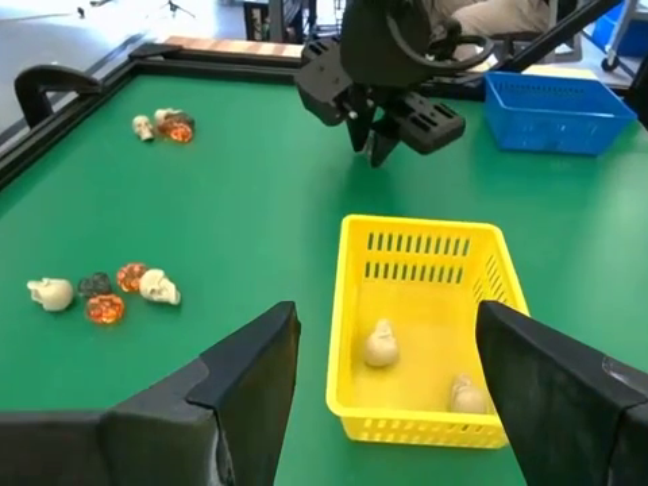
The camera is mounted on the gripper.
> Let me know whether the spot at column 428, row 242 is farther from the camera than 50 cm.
Nope
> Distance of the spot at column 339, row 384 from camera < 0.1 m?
Nope
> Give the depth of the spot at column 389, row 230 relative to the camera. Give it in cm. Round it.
31 cm
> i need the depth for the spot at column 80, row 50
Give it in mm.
2807 mm
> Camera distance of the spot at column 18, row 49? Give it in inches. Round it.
109 in
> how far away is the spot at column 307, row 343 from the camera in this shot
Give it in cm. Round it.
30 cm
